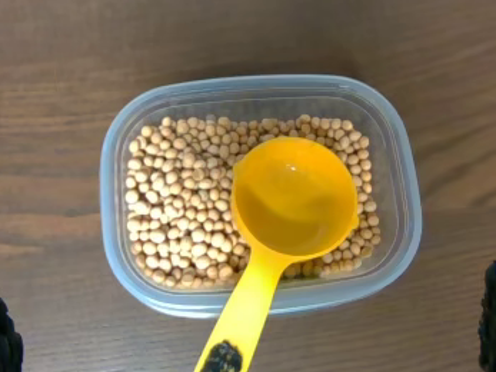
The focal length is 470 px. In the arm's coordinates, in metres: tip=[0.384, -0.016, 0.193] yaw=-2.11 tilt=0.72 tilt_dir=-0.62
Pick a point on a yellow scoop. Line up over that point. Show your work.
Yellow scoop: pixel (292, 193)
Where the gripper would land: (214, 315)
Offset right in the image ≈ 0.041 m
Offset up in the image ≈ 0.062 m
Image right, in the arm's axes = (cos(yaw), sin(yaw)) = (cos(-2.11), sin(-2.11)) = (-0.513, -0.858)
Image up, in the arm's axes = (-sin(yaw), cos(yaw)) = (0.858, -0.513)
Move = offset right · image right + offset up · image up = 0.041 · (-0.513, -0.858) + 0.062 · (0.858, -0.513) = (0.032, -0.067) m
Target = tip + move = (0.384, -0.016) + (0.032, -0.067) = (0.416, -0.083) m
Distance to move = √(0.032² + (-0.067)²) = 0.074 m
Already lined up (within 0.02 m)? 0.074 ≥ 0.02, so no
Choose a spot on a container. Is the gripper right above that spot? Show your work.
Container: pixel (283, 96)
Where the gripper would land: (214, 315)
Offset right in the image ≈ 0.036 m
Offset up in the image ≈ 0.115 m
Image right, in the arm's axes = (cos(yaw), sin(yaw)) = (cos(-2.11), sin(-2.11)) = (-0.513, -0.858)
Image up, in the arm's axes = (-sin(yaw), cos(yaw)) = (0.858, -0.513)
Move = offset right · image right + offset up · image up = 0.036 · (-0.513, -0.858) + 0.115 · (0.858, -0.513) = (0.080, -0.090) m
Target = tip + move = (0.384, -0.016) + (0.080, -0.090) = (0.464, -0.106) m
Distance to move = √(0.080² + (-0.090)²) = 0.120 m
Lined up (within 0.02 m)? 0.120 ≥ 0.02, so no
